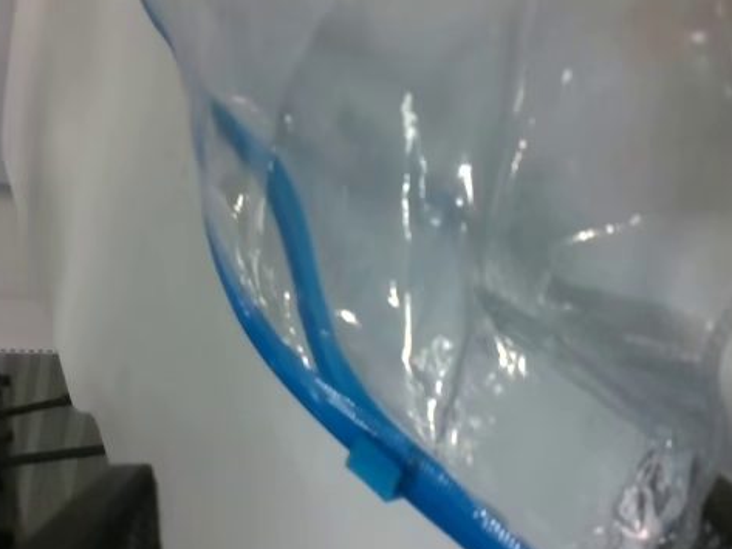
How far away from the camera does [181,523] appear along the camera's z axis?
105 mm

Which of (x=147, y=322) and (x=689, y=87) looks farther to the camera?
(x=147, y=322)

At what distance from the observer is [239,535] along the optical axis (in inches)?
11.45

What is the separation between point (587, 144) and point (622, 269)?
24mm

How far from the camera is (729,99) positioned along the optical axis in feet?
0.45

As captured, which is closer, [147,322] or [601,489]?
[601,489]

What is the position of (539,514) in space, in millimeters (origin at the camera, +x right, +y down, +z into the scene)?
(31, 43, 166)

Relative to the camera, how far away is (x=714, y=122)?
13.9 cm

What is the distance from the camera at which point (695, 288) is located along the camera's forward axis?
0.14 meters

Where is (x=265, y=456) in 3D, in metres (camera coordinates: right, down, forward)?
(-0.030, 0.054, 0.277)

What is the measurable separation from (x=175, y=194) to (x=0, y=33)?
543 mm

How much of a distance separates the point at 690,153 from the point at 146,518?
0.10 m

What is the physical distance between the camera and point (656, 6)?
0.502ft

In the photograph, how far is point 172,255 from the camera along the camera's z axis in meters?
0.36

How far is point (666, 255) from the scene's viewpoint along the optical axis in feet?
0.48

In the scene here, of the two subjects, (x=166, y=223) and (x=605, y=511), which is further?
(x=166, y=223)
